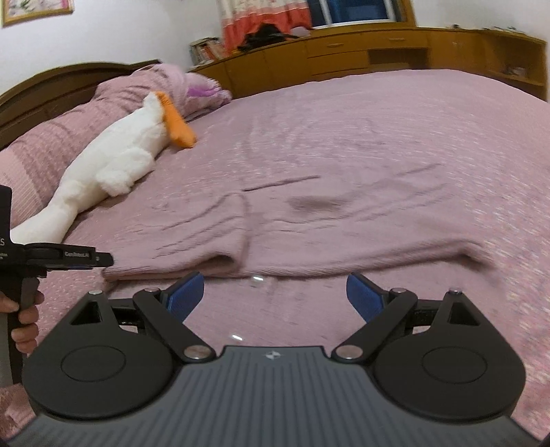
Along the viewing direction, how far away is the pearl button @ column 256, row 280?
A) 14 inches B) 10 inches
B

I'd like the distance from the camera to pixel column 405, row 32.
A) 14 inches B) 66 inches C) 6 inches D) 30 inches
B

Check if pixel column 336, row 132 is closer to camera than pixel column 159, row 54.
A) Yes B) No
A

